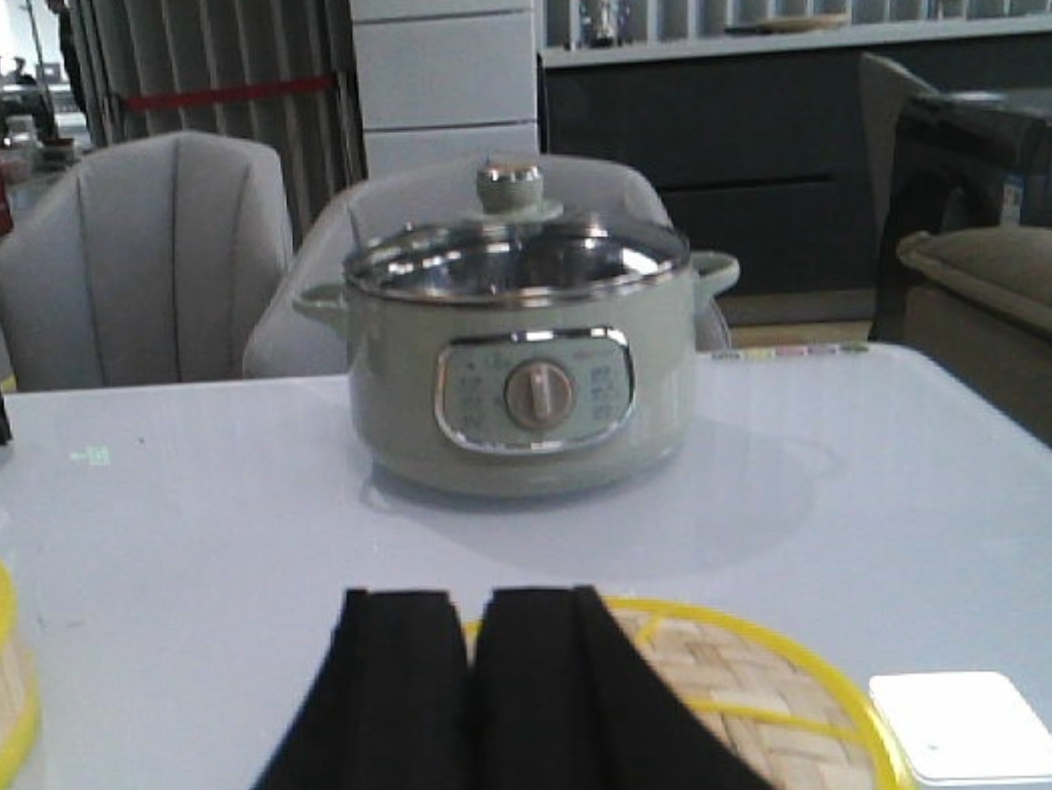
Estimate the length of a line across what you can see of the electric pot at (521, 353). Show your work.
Actual size ≈ 18.8 cm
Opposite edges: (511, 225), (534, 495)
Size in the image = √((534 − 511)² + (495 − 225)²) = 271 px
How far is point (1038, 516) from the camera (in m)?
0.599
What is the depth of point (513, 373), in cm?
59.1
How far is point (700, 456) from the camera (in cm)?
70.8
